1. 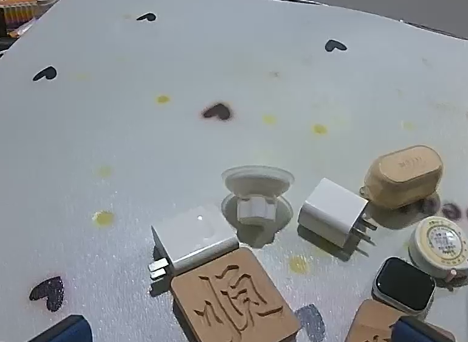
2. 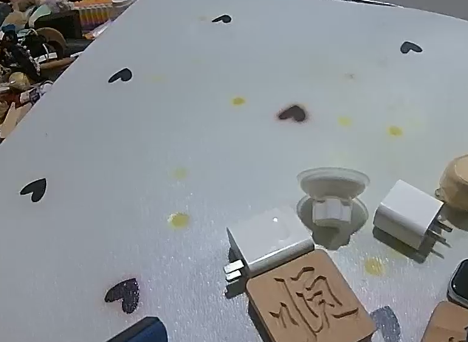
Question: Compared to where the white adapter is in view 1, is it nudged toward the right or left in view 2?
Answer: Right.

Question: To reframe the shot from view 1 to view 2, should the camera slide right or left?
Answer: Left.

